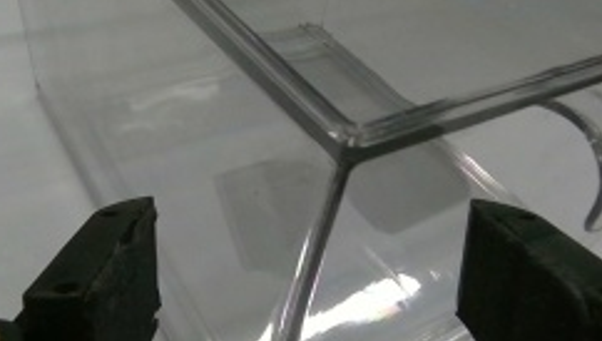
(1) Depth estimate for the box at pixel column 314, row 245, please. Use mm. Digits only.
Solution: 69
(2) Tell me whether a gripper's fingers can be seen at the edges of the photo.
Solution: Yes, a dark gripper finger shows at both the lower left and the lower right.
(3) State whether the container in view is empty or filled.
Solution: The container looks empty.
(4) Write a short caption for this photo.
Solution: Clear plastic box between dark gripper fingers
